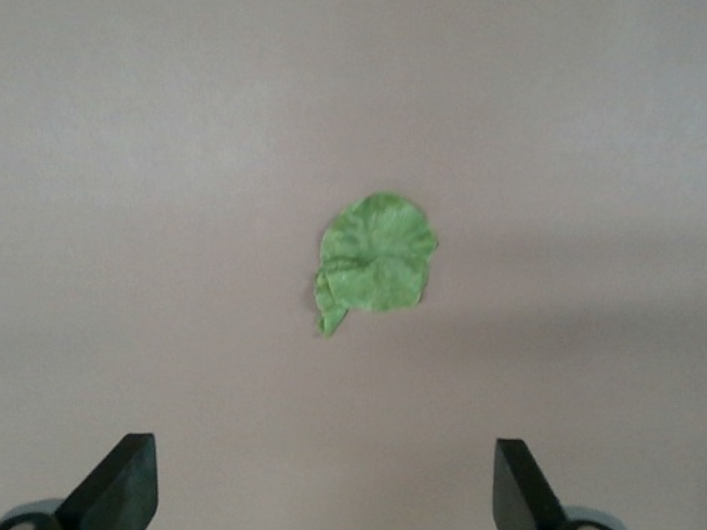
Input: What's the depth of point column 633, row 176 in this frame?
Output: 21.0 inches
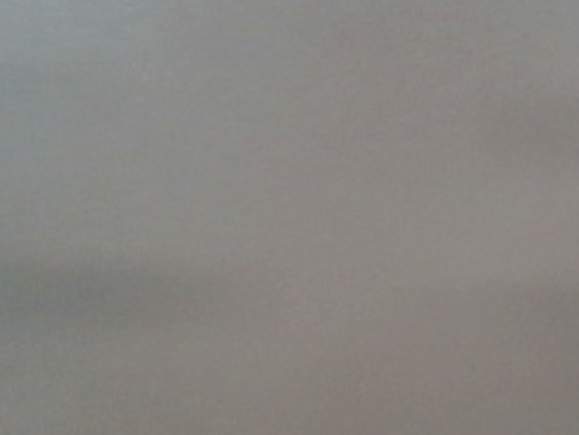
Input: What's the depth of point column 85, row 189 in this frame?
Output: 16.1 inches
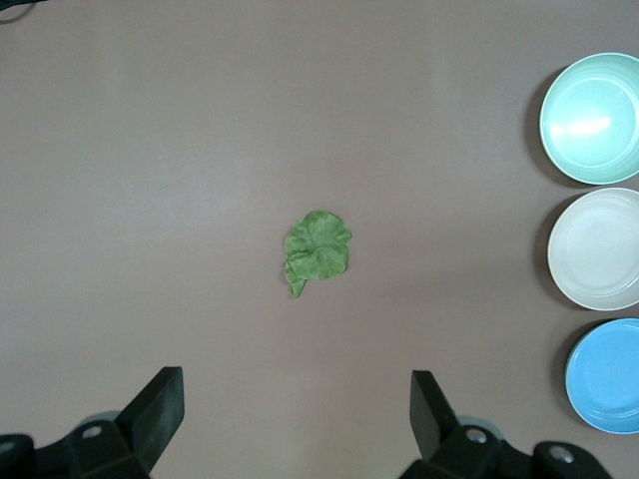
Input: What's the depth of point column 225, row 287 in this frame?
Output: 25.5 inches
